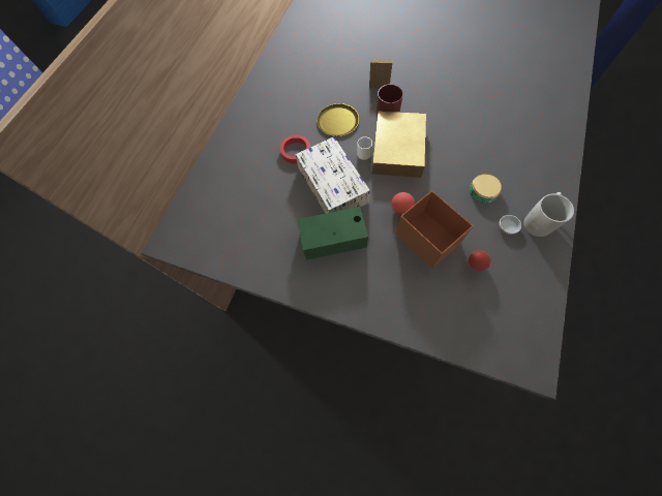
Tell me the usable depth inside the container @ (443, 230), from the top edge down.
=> ~11 cm
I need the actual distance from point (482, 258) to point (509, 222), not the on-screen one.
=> ~18 cm
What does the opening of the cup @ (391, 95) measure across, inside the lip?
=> ~8 cm
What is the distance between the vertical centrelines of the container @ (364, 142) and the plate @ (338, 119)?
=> ~16 cm
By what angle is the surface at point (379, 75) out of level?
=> ~90°
